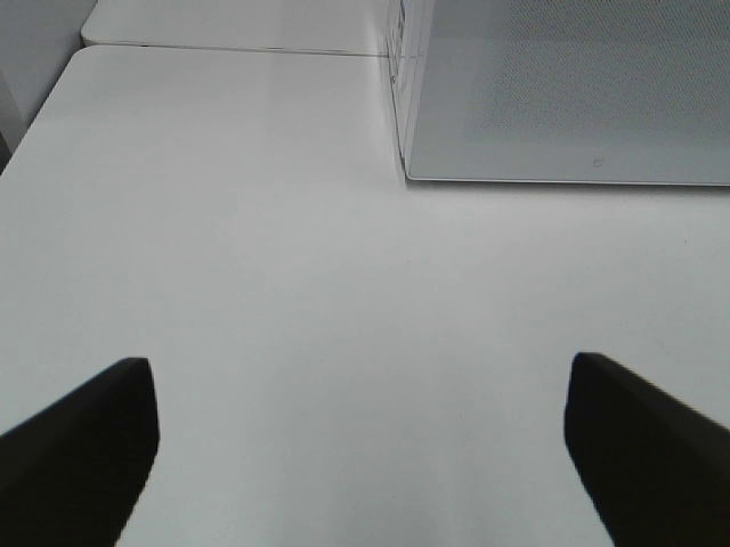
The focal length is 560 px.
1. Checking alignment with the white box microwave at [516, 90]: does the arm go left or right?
right
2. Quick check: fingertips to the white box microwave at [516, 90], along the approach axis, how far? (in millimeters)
roughly 364 mm
